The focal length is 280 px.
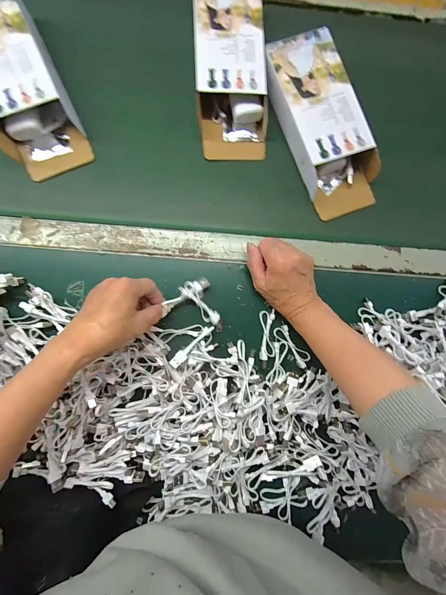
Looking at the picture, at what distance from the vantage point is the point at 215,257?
414mm

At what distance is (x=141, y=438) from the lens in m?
0.341

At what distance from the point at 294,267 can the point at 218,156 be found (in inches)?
8.56

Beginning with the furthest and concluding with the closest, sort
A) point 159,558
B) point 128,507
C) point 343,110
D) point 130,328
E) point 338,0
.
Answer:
point 338,0 → point 343,110 → point 128,507 → point 130,328 → point 159,558

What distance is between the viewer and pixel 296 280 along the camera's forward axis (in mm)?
360

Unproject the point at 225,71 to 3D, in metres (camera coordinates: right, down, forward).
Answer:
(0.004, -0.314, 0.391)

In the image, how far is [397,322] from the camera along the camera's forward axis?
1.281 ft

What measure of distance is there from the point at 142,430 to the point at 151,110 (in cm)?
48.7

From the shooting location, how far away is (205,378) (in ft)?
1.250

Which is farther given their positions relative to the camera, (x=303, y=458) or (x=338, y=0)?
(x=338, y=0)

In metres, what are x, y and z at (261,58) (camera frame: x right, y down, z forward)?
(0.055, -0.337, 0.397)

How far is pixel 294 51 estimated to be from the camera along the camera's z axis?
39.9 cm

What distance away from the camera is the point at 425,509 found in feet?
0.656

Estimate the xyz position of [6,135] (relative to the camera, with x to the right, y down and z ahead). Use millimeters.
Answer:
(-302, -226, 392)

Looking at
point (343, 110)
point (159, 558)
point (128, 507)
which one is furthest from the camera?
point (343, 110)

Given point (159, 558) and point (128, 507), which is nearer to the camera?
point (159, 558)

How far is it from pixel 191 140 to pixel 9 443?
0.491 meters

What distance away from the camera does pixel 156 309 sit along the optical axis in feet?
1.138

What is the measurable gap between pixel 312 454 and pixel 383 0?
2.358 feet

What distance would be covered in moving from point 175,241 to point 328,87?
1.000 ft

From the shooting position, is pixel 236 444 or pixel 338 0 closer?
pixel 236 444

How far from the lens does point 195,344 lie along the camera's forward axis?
37.4 cm

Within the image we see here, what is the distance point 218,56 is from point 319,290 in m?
0.359
